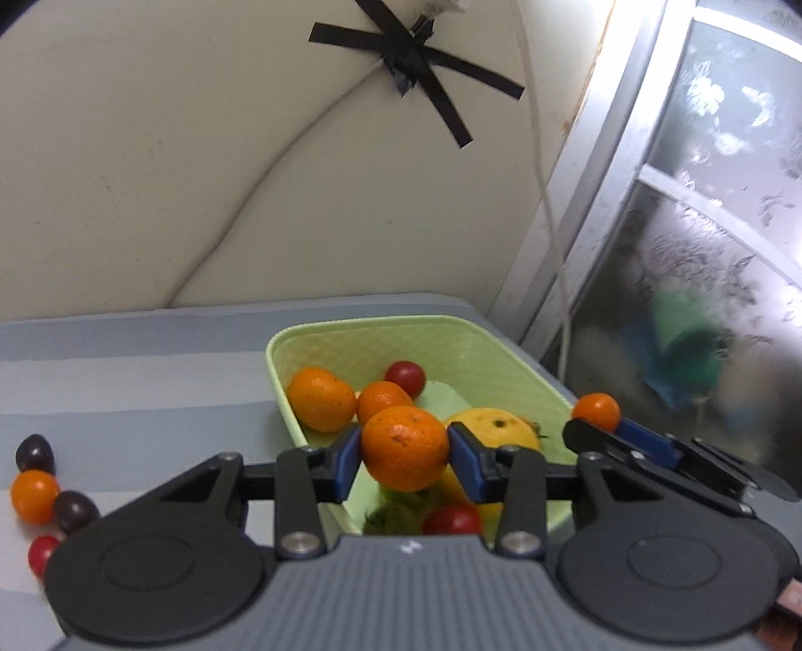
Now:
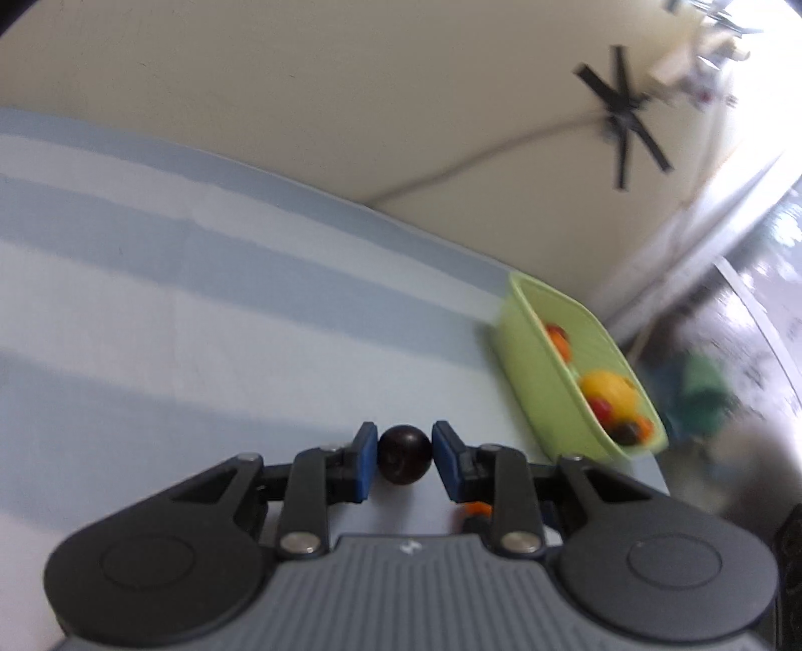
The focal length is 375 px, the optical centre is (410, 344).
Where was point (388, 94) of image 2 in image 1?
[116, 190]
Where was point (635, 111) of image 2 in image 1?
[425, 42]
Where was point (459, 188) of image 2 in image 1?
[248, 240]
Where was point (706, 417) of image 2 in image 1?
[697, 369]
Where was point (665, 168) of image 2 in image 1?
[516, 91]
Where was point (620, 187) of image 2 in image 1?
[466, 137]
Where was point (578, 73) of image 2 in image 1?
[314, 38]
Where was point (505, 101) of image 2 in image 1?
[240, 121]
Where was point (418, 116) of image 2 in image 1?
[156, 192]
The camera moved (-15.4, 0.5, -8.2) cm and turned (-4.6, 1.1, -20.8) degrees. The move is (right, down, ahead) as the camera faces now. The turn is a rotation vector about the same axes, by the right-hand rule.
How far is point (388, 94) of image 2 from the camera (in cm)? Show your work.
Match in image 1: (116, 190)
Lens distortion: too large to triangulate
Estimated depth ≈ 27.1 cm
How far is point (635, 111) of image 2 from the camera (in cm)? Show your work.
Match in image 1: (425, 42)
Lens distortion: too large to triangulate
Estimated depth ≈ 31.3 cm
